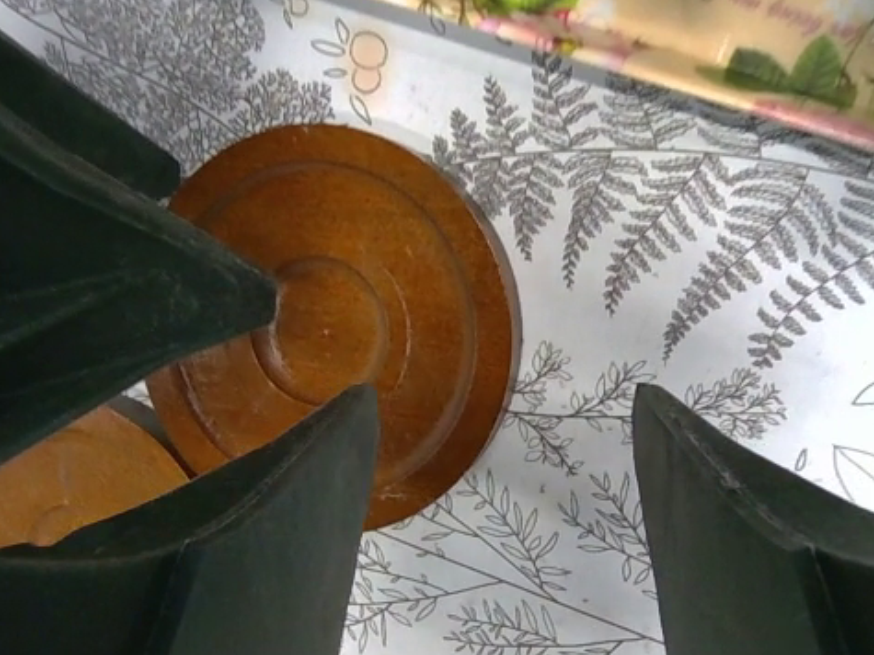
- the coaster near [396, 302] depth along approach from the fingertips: 4.1 cm
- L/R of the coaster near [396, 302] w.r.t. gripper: Left
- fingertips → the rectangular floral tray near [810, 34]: 11.0 cm
